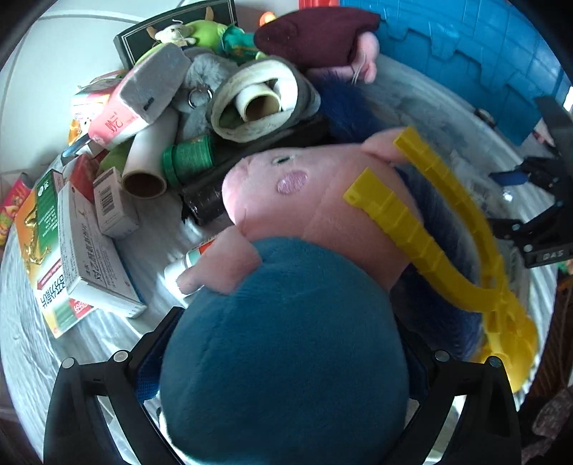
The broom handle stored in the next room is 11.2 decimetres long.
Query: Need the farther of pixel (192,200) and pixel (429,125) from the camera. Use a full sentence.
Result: Measured from the camera, the farther of pixel (192,200) and pixel (429,125) is pixel (429,125).
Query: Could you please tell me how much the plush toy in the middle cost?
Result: Sorry, the photo can't show that.
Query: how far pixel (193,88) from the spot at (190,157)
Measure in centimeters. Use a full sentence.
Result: Going straight from pixel (193,88) to the spot at (190,157) covers 8.3 cm.
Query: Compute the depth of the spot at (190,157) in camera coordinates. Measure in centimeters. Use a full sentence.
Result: The camera is separated from the spot at (190,157) by 16.0 cm.
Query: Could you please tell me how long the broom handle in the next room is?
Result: 11.2 decimetres.
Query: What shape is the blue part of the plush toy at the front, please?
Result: Rounded, like a ball.
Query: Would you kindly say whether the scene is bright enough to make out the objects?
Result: Yes, the scene is lit well enough to make out the objects clearly.
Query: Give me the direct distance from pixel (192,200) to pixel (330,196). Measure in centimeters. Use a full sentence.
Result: In the real scene, pixel (192,200) and pixel (330,196) are separated by 10.4 cm, point to point.
